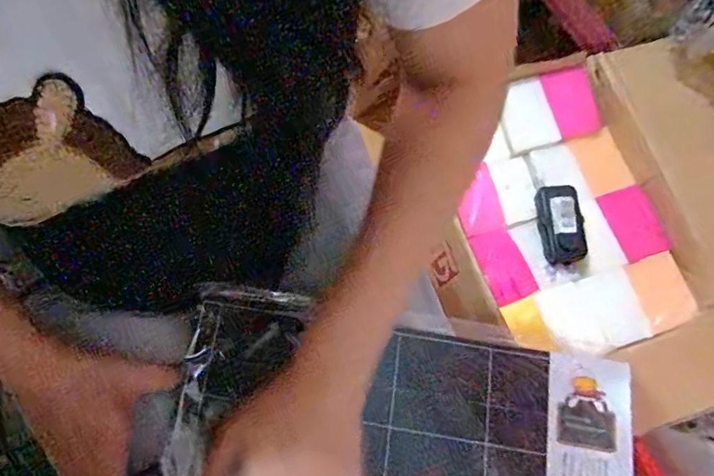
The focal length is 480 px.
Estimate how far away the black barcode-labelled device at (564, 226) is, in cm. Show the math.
Opposite edges: (555, 185), (567, 267)
True span ≈ 11.0 cm
Span in pixels = √((567 - 555)² + (267 - 185)²) = 83 px
Distance from the camera = focal length × true span / span in pixels = 480 × 11.0 / 83 = 63.6 cm
